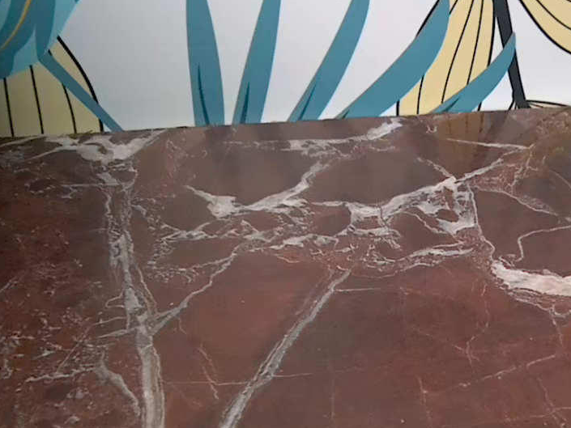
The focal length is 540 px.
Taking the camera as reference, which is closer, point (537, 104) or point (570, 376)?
point (570, 376)

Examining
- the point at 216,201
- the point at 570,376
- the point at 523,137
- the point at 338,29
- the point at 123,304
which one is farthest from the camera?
the point at 338,29

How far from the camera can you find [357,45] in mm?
448

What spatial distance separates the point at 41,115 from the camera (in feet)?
1.549

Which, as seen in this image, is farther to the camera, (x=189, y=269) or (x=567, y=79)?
(x=567, y=79)

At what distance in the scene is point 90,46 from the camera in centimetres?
44.7

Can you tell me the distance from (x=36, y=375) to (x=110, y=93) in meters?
0.244

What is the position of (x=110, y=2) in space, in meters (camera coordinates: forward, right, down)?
(0.433, -0.107, -0.127)

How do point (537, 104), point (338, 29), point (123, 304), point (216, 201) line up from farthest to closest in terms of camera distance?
point (537, 104) → point (338, 29) → point (216, 201) → point (123, 304)

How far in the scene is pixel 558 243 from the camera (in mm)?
301

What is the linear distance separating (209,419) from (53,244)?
0.152 m

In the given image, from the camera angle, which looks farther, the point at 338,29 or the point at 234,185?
the point at 338,29

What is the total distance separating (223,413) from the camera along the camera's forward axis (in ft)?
0.782

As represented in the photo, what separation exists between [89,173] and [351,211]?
169mm

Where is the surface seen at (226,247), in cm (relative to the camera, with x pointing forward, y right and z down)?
(32.7, -3.0, 1.9)

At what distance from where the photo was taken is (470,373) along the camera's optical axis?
0.236 metres

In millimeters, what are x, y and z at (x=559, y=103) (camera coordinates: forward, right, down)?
(473, 248, -96)

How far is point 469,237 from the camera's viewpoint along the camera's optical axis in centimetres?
31.3

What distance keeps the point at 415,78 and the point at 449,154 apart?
95 mm

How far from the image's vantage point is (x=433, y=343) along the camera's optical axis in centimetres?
25.3

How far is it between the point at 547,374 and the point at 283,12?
31.2cm

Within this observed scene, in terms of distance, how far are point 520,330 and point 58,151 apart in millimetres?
321

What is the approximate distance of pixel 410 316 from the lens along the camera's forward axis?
269 mm
